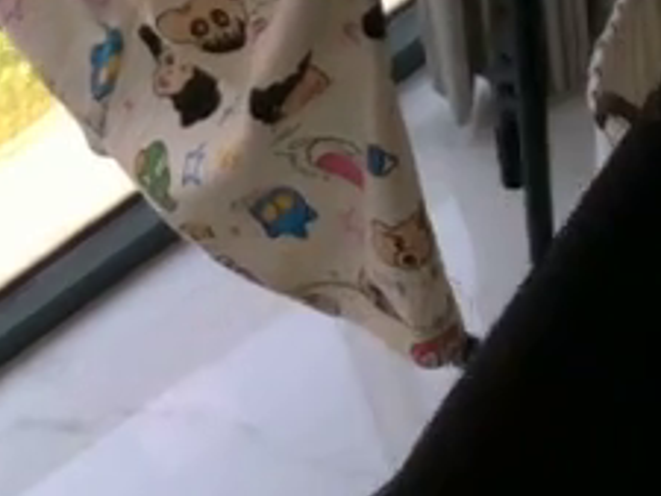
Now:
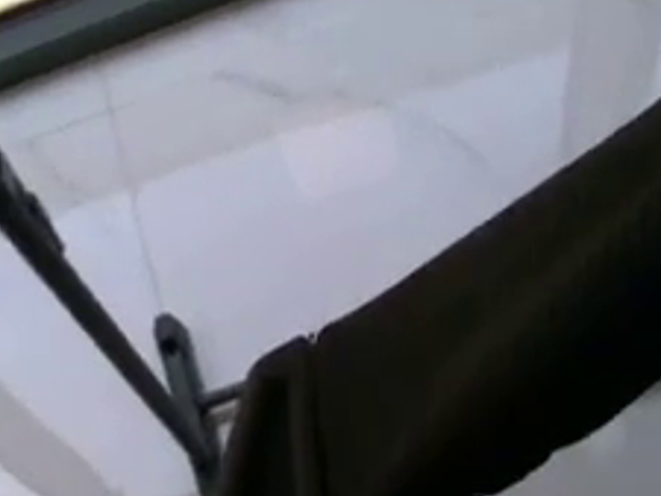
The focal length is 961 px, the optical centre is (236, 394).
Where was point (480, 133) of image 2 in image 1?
[251, 412]
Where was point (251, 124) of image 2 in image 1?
[52, 462]
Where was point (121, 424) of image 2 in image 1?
out of view
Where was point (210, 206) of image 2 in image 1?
out of view
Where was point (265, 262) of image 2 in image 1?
out of view
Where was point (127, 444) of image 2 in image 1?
out of view
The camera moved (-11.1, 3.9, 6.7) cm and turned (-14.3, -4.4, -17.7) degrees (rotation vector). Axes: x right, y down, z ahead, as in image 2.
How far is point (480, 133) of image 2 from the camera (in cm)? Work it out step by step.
Same point in image 1: (251, 412)
Lens distortion: small
Without the rotation = (251, 412) rotated by (14.3, 4.4, 17.7) degrees = (357, 187)
Shift in x = 357 - 480 = -123 px
Pixels from centre = 357 - 236 = 121 px
Depth = (focal length × move right - pixels from centre × move ahead) / shift = (961 × (-11.1) - 121 × 6.7) / (-123) = (-10667.1 - 810.7) / (-123) = -11477.8 / (-123) = 93.3 cm
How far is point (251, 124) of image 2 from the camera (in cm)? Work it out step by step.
Same point in image 1: (52, 462)
Lens distortion: small
Without the rotation = (52, 462) rotated by (14.3, 4.4, 17.7) degrees = (149, 176)
Shift in x = 149 - 251 = -102 px
Pixels from centre = 149 - 236 = -87 px
Depth = (focal length × move right - pixels from centre × move ahead) / shift = (961 × (-11.1) - (-87) × 6.7) / (-102) = (-10667.1 - (-582.9)) / (-102) = -10084.2 / (-102) = 98.9 cm
